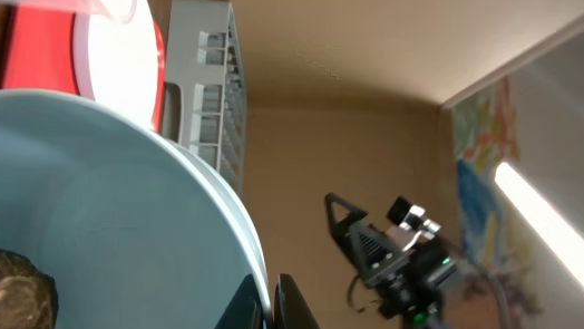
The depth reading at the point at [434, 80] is 0.969 m.
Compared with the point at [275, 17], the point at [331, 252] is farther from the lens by 0.438 m.
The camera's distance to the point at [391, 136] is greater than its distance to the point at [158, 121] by 0.677 m.
